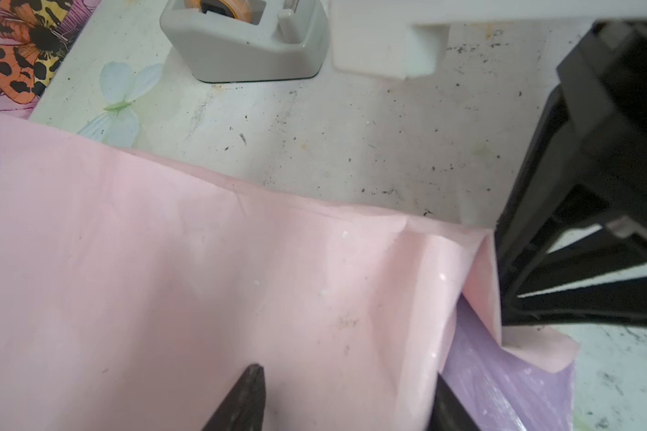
How far the fingers are from the grey tape dispenser @ (245,31)? No need to be exact.

Roughly 9 in

